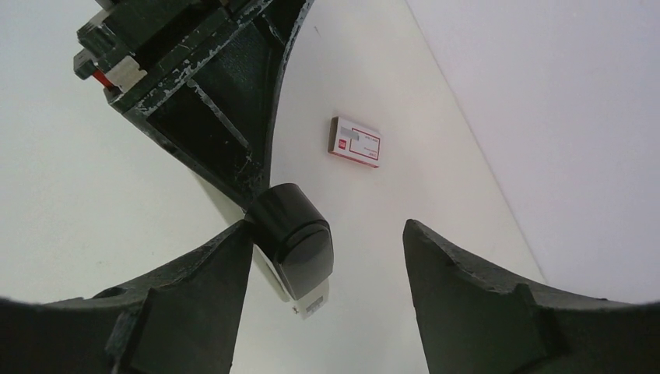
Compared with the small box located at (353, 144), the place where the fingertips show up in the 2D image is lower.
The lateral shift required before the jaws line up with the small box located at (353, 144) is 26 mm to the right.
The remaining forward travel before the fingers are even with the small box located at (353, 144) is 185 mm.
